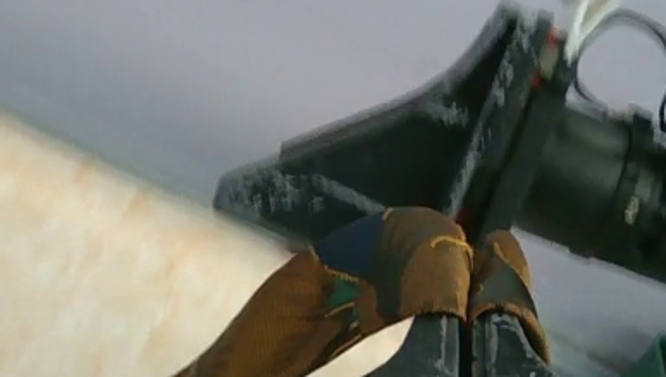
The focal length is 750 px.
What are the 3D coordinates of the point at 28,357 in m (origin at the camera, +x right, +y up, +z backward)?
(-0.206, -0.117, -0.554)

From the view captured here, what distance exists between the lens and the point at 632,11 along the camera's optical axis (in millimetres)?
593

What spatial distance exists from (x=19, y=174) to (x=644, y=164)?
0.547 m

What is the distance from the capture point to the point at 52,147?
2.318 feet

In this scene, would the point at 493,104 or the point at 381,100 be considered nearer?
the point at 493,104

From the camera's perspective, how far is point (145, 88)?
73.0 cm

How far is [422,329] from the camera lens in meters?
0.119

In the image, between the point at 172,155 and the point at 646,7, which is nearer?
the point at 646,7

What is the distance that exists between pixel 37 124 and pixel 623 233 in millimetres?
587

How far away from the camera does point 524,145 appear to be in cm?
24.7

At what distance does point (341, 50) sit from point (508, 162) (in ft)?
1.448

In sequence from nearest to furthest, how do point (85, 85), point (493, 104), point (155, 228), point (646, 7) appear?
point (493, 104), point (646, 7), point (155, 228), point (85, 85)

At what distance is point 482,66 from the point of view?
0.778 feet

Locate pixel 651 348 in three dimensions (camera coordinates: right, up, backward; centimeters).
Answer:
(36.1, -18.2, -79.3)

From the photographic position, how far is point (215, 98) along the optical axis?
28.47 inches

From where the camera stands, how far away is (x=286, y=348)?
0.158m

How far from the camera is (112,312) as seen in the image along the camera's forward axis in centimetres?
61.0

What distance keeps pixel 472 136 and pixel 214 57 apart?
19.23 inches

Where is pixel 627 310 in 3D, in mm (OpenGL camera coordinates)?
(333, -139, -797)

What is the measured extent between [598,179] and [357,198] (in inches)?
3.48

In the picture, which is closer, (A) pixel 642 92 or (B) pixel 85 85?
(A) pixel 642 92

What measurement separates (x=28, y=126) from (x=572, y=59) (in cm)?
57.3

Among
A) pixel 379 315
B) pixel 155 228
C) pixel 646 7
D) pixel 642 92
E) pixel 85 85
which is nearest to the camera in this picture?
pixel 379 315
